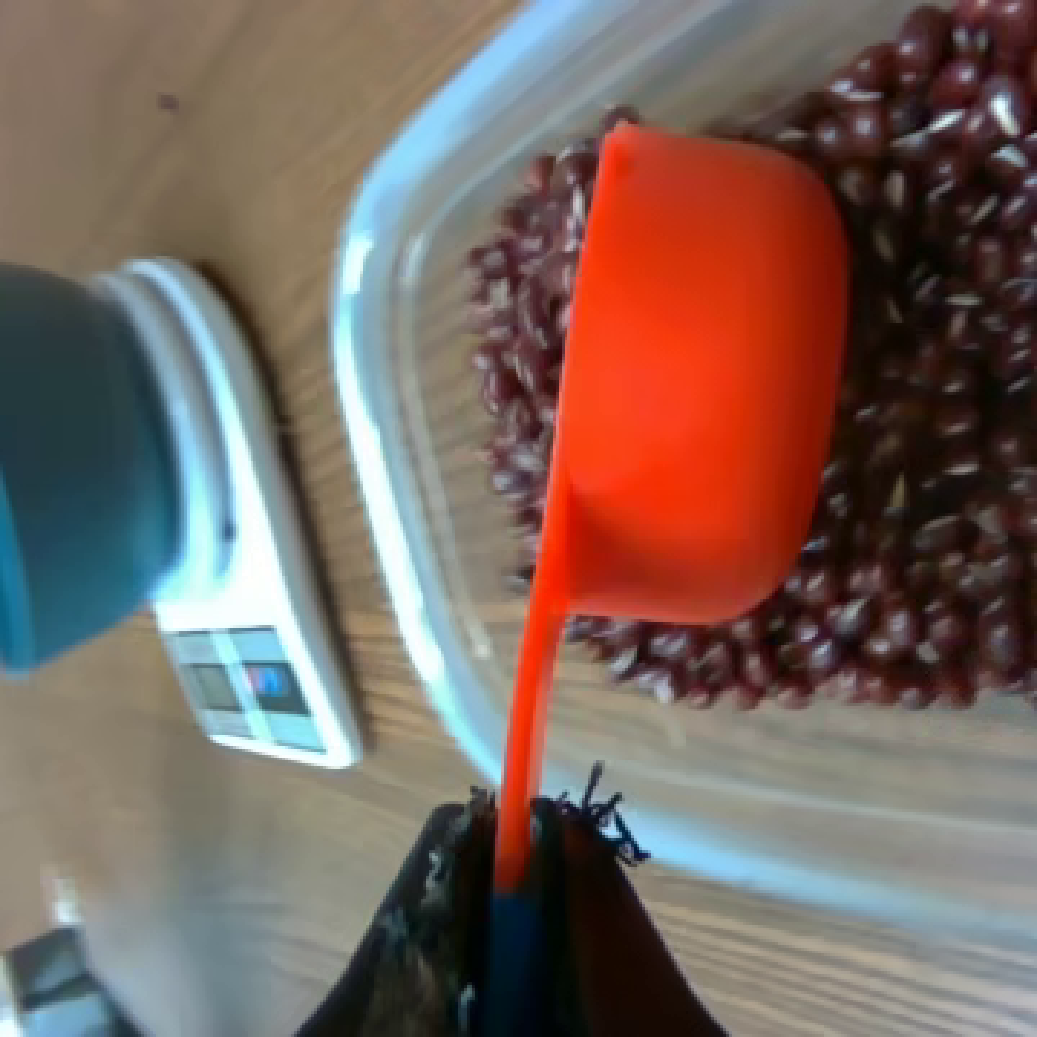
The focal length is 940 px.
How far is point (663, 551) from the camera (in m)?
0.103
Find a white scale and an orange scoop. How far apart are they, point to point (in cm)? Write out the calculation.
White scale: pixel (249, 638), depth ≈ 38.2 cm
Orange scoop: pixel (710, 289), depth ≈ 10.0 cm
Gap across the image ≈ 15.6 cm
Depth gap = 38.2 - 10.0 = 28.2 cm
Distance = √(gap across the image² + depth gap²) = √(15.6² + 28.2²) = 32.2 cm
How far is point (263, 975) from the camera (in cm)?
54.3
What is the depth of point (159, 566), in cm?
36.1
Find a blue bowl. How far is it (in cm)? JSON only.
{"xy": [18, 355], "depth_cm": 30.7}
